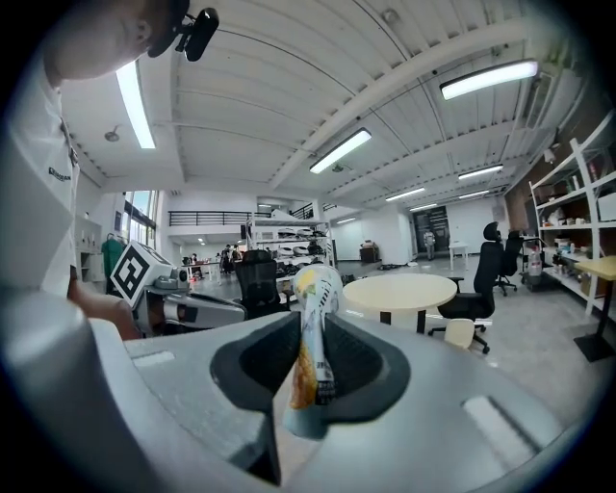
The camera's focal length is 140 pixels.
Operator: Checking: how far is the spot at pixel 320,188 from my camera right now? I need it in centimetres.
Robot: approximately 386.7 centimetres
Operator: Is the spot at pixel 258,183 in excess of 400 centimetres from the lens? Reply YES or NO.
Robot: NO
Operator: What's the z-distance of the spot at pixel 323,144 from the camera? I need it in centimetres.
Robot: approximately 209.9 centimetres
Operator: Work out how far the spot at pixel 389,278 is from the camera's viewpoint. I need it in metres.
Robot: approximately 1.423 metres
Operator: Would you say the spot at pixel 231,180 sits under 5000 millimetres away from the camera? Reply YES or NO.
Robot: YES
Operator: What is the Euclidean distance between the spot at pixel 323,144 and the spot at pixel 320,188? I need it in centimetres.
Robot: approximately 177.0 centimetres
